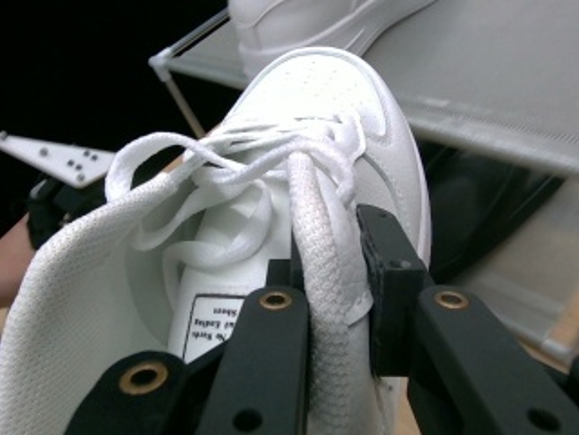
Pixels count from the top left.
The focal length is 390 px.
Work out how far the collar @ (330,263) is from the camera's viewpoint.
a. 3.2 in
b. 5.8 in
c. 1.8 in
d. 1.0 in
a
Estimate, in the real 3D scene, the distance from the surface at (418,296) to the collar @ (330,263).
0.7 in
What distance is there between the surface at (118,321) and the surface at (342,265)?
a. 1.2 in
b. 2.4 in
b
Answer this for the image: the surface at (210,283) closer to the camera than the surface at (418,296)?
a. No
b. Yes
a
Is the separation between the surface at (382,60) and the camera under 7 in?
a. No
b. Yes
a
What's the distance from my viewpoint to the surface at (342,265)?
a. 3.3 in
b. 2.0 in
a
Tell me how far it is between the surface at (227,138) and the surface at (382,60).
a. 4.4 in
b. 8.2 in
b
